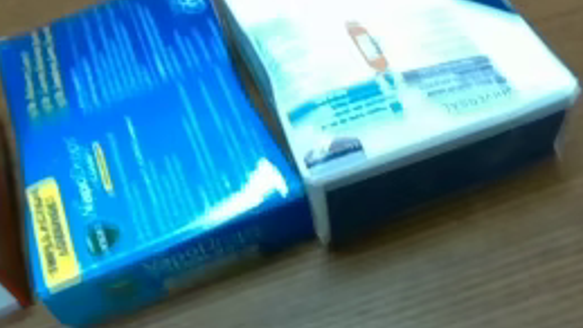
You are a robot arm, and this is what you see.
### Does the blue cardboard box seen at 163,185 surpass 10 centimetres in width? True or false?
false

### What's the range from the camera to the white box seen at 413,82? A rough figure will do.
21 centimetres

